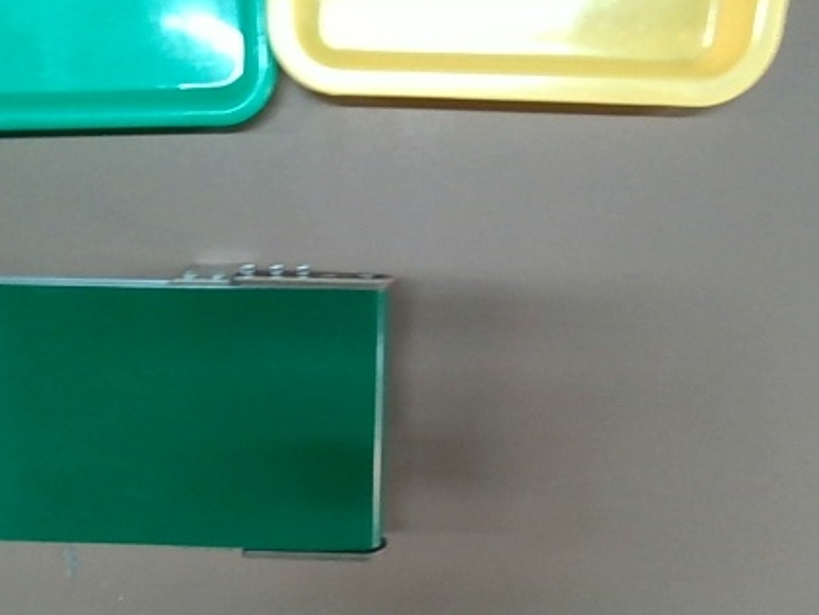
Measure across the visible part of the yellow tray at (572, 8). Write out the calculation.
True size ≈ 26.4 cm
Edges: (269, 9), (784, 9)
Apparent size = 784 - 269 = 515 px
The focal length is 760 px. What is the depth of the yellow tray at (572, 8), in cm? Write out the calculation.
Depth = focal length * true size / apparent size = 760 * 26.4 / 515 = 39.0 cm
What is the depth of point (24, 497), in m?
0.422
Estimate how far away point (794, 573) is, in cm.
50.2
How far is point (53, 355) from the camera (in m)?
0.399
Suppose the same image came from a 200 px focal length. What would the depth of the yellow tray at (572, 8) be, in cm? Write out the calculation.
Depth = focal length * true size / apparent size = 200 * 26.4 / 515 = 10.3 cm
